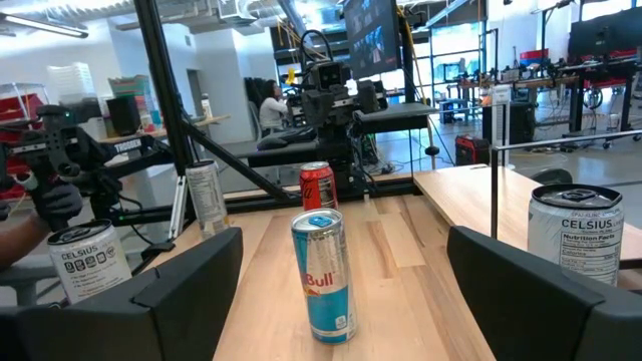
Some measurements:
In my own camera frame, to point at the can I have to go down.
In the gripper's forward direction, the gap from the tips to the can measures seventeen centimetres.
